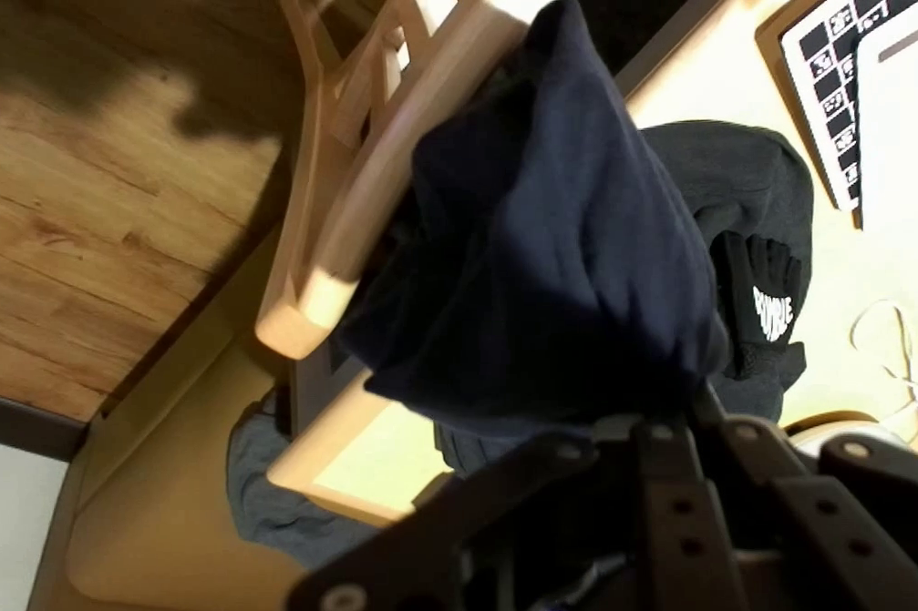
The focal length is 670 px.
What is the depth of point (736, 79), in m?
0.47
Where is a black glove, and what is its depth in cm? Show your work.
Location: (756, 267)
Edges: (752, 236), (769, 345)
Span in pixels = √((769 - 752)² + (345 - 236)²) = 110 px
Actual span ≈ 9.5 cm
Distance from the camera = focal length · actual span / span in pixels = 670 · 9.5 / 110 = 57.9 cm
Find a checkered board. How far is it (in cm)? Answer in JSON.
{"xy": [820, 42], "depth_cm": 44.6}
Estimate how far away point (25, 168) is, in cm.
107.3
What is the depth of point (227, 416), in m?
0.92
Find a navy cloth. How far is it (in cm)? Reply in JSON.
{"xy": [532, 324], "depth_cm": 16.0}
